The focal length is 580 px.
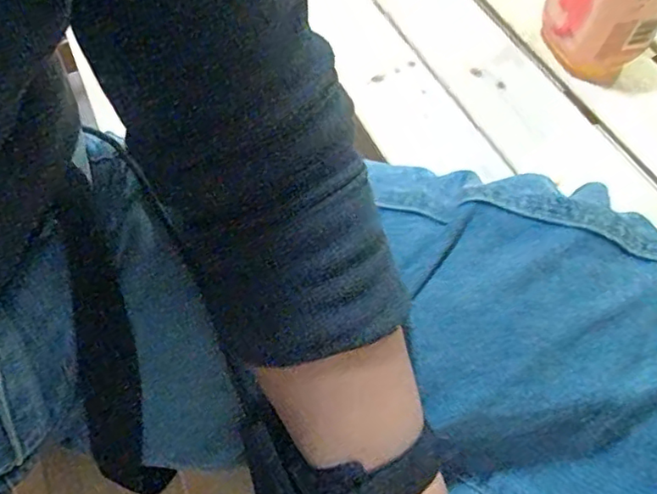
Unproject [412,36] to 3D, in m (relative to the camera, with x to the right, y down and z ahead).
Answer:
(0.083, -0.226, 0.655)

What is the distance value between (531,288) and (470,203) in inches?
2.11

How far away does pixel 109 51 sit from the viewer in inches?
11.15

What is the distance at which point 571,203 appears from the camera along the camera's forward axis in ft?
1.068

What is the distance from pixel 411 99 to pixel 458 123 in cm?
6.4

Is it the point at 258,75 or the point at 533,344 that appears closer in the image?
the point at 258,75

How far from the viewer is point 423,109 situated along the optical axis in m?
0.608

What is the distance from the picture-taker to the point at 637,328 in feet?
1.074

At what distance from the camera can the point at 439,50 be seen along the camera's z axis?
24.82 inches

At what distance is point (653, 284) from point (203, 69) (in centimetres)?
25.5

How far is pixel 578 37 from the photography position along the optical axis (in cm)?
60.2

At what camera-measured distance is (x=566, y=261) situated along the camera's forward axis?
325 mm

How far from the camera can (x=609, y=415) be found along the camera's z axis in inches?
12.87

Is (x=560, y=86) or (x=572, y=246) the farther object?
(x=560, y=86)

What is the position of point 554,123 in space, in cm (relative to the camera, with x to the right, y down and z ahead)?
(20.4, -11.4, 58.8)

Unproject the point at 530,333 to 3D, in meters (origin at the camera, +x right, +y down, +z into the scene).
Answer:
(0.101, 0.045, 0.323)

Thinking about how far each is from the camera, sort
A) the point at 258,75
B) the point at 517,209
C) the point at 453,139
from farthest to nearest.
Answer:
the point at 453,139 → the point at 517,209 → the point at 258,75

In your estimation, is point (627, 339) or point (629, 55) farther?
point (629, 55)

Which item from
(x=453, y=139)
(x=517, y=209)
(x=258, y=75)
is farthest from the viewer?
(x=453, y=139)

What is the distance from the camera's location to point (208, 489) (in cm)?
39.8

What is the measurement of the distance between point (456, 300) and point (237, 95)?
155 millimetres

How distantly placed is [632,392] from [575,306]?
0.172 ft

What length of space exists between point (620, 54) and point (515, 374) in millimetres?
422
